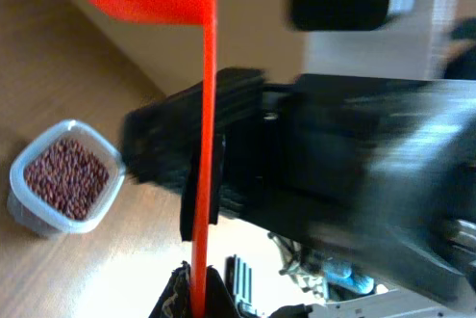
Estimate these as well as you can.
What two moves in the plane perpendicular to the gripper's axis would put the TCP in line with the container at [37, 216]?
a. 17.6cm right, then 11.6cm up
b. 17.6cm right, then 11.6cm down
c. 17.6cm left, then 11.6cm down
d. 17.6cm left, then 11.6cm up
c.

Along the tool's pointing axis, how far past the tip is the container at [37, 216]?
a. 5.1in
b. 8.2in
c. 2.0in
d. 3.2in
b.

